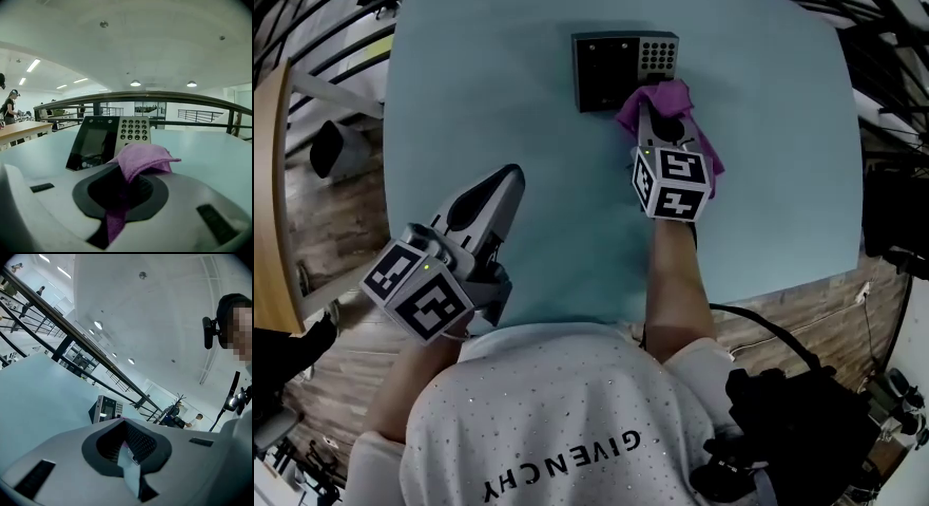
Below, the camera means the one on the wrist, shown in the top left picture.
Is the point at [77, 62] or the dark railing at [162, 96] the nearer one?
the dark railing at [162, 96]
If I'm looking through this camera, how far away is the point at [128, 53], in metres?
2.830 metres
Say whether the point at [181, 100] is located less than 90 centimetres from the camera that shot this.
yes
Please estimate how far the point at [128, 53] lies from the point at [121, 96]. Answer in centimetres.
386.2 centimetres
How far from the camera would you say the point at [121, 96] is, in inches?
23.4 inches
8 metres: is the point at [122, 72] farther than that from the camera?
no
